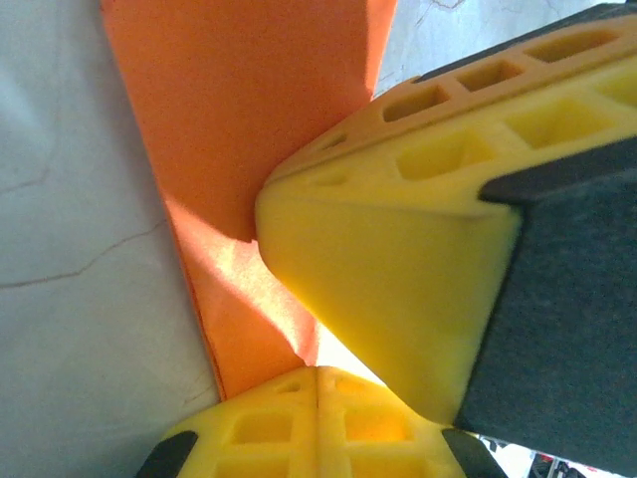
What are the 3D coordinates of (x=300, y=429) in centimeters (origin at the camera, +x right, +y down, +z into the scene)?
(-0.2, 3.1, 6.4)

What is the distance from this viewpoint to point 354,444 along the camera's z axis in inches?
2.34

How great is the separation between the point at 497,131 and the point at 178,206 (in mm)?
42

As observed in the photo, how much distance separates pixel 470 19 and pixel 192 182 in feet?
0.324

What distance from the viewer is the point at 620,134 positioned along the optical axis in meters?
0.036

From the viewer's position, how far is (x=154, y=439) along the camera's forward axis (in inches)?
2.55

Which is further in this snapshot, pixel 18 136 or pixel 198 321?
pixel 198 321

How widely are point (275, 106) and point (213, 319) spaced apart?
0.118 ft

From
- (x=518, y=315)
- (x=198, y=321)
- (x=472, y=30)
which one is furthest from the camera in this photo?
(x=472, y=30)

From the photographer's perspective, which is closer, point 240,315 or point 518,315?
point 518,315

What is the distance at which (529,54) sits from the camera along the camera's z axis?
0.198 feet

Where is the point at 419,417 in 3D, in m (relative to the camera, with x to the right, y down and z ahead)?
(0.018, 0.030, 0.067)

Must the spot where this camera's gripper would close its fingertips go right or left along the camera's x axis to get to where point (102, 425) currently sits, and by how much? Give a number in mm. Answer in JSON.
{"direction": "left", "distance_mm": 32}

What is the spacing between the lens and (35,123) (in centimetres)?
4.2

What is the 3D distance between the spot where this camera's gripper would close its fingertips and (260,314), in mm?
31

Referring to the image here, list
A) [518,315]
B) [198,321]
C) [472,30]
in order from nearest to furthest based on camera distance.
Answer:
[518,315], [198,321], [472,30]

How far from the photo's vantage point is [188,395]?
0.068 meters

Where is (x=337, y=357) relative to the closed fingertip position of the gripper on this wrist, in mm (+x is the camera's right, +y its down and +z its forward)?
(6, -5, 9)

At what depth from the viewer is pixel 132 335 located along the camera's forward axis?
5.7 cm

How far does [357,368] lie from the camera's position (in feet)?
0.368

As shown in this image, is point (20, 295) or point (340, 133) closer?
point (20, 295)

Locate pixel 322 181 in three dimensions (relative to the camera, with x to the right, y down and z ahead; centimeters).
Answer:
(0.1, -0.8, 5.5)

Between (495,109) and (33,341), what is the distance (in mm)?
65

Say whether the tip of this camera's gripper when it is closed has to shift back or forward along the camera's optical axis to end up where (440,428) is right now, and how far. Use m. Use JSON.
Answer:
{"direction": "back", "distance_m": 0.030}

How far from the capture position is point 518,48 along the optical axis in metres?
0.062

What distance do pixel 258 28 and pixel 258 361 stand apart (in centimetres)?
5.8

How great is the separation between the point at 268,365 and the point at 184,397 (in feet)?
0.058
